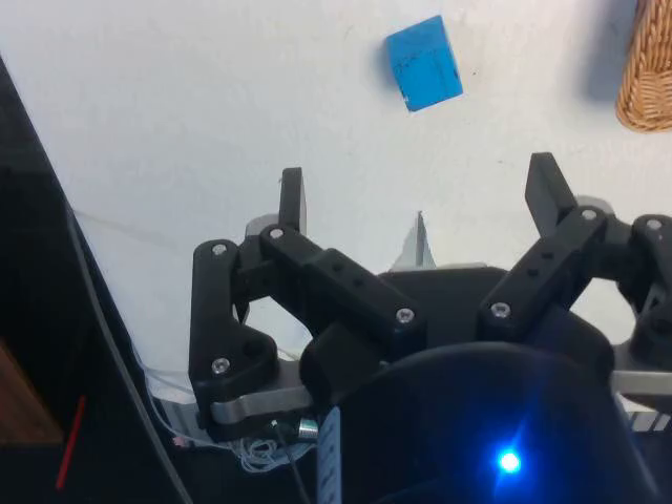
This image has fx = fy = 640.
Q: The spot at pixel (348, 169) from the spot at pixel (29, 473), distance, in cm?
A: approx. 154.5 cm
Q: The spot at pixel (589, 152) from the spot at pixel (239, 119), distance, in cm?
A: approx. 35.0 cm
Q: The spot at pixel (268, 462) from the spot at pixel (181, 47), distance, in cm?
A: approx. 64.5 cm
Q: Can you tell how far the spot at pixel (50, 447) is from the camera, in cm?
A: approx. 179.9 cm
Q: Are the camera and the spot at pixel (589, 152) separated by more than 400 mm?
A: yes
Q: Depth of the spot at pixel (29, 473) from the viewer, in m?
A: approx. 1.761 m
